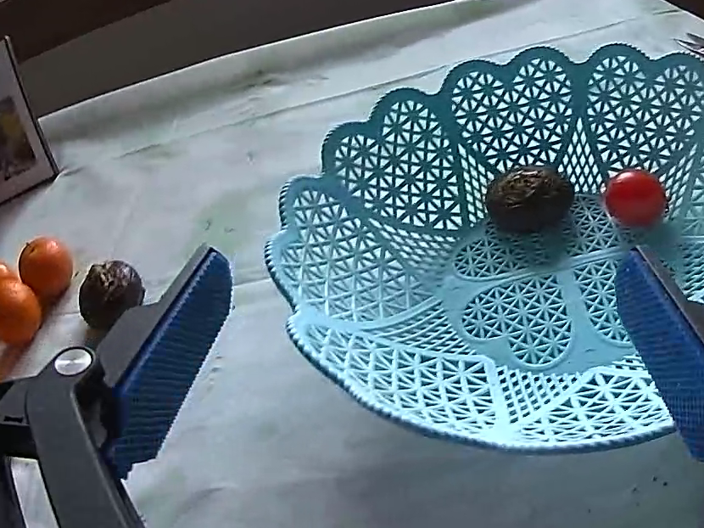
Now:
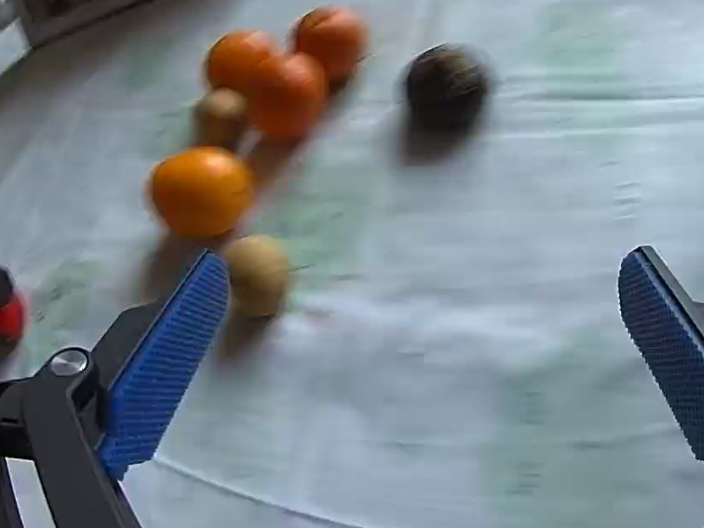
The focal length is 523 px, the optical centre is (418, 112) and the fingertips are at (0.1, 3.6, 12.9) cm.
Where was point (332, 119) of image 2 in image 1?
[49, 325]
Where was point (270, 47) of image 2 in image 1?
[6, 272]
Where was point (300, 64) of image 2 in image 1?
[23, 285]
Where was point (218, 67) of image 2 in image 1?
out of view
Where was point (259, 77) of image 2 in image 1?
out of view
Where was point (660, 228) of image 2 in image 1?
[232, 390]
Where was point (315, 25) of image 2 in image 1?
[30, 254]
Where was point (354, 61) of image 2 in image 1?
[62, 279]
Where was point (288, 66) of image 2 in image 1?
[15, 287]
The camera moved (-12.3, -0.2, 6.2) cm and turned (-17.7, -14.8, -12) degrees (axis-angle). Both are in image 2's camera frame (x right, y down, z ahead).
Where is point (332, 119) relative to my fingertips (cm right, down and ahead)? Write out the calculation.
In image 1: (49, 325)
Lens distortion: too large to triangulate
Depth by eye ≈ 24.4 cm
Right of the camera = (x - centre x) · depth / focal length = (332 - 418) · 24.4 / 523 = -4.0 cm
Down from the camera = (y - centre y) · depth / focal length = (119 - 112) · 24.4 / 523 = 0.3 cm
From the fingertips = (right, down, depth) - fingertips = (-4.0, 0.3, 24.4) - (0.1, 3.6, 12.9) = (-4.1, -3.3, 11.5) cm
Is that point where the fingertips would close? no
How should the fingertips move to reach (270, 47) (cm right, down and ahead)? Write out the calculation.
In image 1: (6, 272)
Lens distortion: too large to triangulate
Depth by eye ≈ 26.6 cm
Right of the camera ≈ -7.7 cm
Down from the camera ≈ -3.4 cm
From the fingertips = (right, down, depth) - fingertips = (-7.7, -3.4, 26.6) - (0.1, 3.6, 12.9) = (-7.8, -7.0, 13.7) cm
Is that point where the fingertips would close? no
